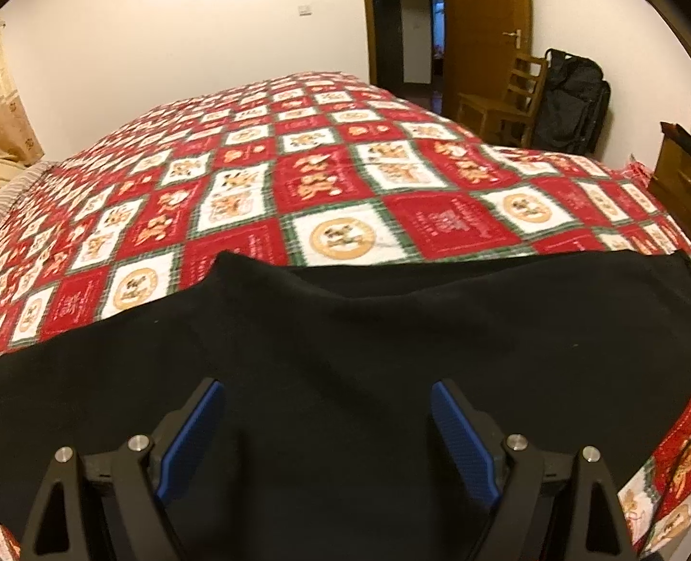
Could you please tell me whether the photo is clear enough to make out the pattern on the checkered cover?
Yes, the photo is clear enough to make out the pattern, though it looks slightly soft.
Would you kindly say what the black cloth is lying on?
The black cloth is lying on a red and white checkered cover with festive-looking pictures.
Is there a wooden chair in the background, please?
Yes, there is a wooden chair in the background.
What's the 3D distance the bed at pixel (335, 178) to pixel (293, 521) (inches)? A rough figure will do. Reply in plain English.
The vector from the bed at pixel (335, 178) to pixel (293, 521) has a length of 12 in.
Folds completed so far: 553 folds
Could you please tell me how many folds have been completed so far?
553 folds
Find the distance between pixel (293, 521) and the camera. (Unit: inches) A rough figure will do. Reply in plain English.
Pixel (293, 521) appears at a camera distance of 4 in.
